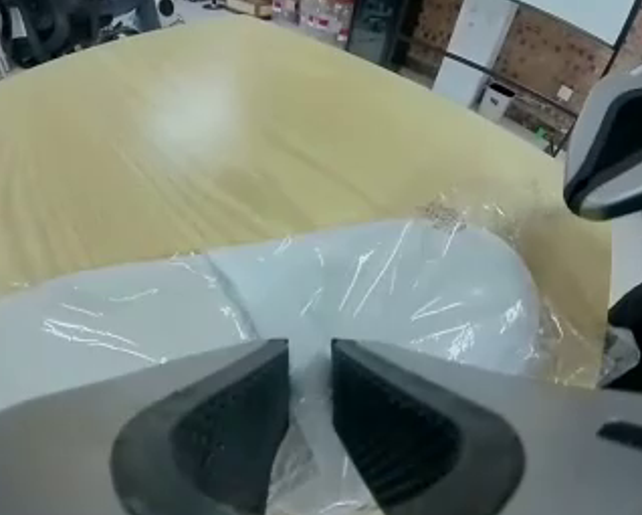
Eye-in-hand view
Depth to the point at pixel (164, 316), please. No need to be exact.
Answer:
5 inches
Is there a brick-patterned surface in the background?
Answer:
Yes, there is a brown brick-patterned wall near the top right.
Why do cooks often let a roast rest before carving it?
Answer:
Resting helps the meat hold on to its juices when it is cut.
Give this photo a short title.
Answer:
Gripper over a plastic-wrapped item
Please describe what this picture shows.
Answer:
A gripper with dark finger pads is held over something pale in clear, shiny plastic on a light wooden table, with a brick-patterned wall in the background.
